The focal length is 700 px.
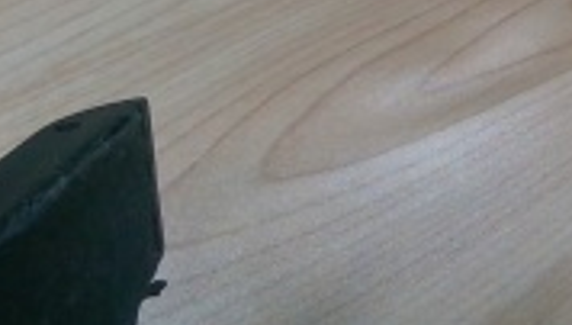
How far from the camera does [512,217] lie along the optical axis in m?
0.13

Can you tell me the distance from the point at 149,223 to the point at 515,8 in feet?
0.36

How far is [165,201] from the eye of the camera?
0.13 metres

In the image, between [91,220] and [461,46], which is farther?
[461,46]

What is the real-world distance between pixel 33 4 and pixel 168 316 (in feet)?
0.27

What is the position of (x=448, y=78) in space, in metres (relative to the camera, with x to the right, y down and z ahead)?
(0.036, -0.018, 0.149)

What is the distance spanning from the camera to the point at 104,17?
0.525 feet

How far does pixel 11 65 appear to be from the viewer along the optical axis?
6.01 inches

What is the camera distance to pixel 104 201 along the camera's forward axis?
82mm

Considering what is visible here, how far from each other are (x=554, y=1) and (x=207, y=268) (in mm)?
104

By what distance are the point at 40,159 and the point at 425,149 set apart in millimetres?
80

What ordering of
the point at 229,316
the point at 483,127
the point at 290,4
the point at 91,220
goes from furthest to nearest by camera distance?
1. the point at 290,4
2. the point at 483,127
3. the point at 229,316
4. the point at 91,220

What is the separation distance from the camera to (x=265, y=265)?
126 millimetres

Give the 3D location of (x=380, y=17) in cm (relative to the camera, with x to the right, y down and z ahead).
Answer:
(2.2, -3.4, 15.9)

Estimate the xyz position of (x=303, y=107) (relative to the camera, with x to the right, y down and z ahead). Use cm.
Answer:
(0.4, -1.1, 14.5)

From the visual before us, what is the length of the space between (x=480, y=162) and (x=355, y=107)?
28 millimetres

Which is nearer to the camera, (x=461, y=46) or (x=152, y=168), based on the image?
(x=152, y=168)

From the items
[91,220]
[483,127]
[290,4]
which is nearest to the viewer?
[91,220]

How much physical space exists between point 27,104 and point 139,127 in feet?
0.22

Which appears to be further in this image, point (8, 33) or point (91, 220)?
point (8, 33)

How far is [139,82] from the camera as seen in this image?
0.15m

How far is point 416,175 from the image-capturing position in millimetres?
135

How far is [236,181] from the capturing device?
136mm
